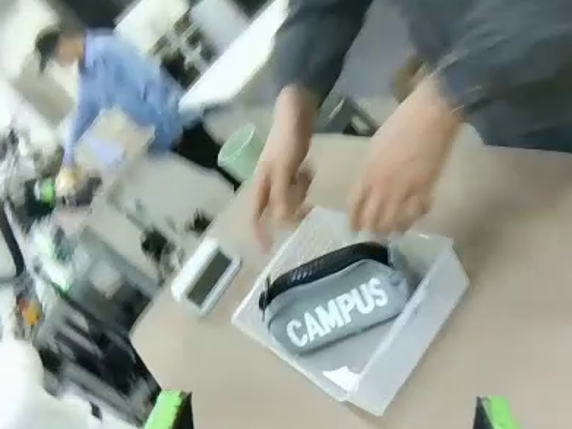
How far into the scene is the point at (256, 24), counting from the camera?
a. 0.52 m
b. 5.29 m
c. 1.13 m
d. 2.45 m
d. 2.45 m
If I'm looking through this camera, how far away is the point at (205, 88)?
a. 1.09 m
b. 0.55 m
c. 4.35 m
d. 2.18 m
d. 2.18 m
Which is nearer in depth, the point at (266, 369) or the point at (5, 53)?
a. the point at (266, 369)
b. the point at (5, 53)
a. the point at (266, 369)
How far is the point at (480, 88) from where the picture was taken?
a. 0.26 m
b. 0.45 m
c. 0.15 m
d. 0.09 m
b. 0.45 m
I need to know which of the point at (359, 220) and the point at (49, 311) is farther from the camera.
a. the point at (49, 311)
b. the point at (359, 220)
a. the point at (49, 311)
